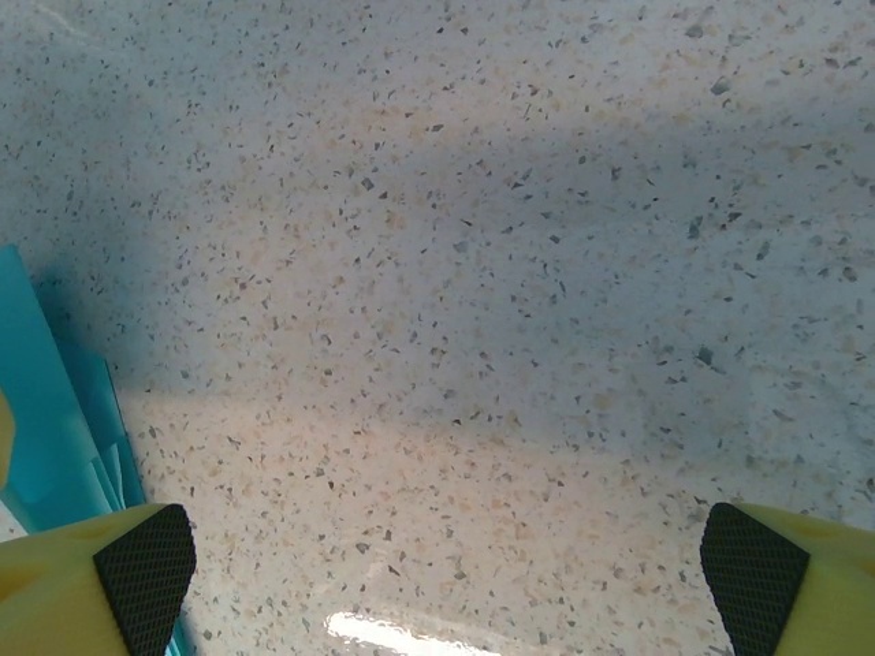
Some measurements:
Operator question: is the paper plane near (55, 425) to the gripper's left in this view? yes
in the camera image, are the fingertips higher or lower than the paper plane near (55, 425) lower
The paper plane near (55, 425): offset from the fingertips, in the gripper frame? left 14.0 centimeters / down 4.2 centimeters / forward 8.8 centimeters
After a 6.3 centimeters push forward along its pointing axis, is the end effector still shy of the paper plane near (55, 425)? yes
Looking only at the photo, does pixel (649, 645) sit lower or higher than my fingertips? lower
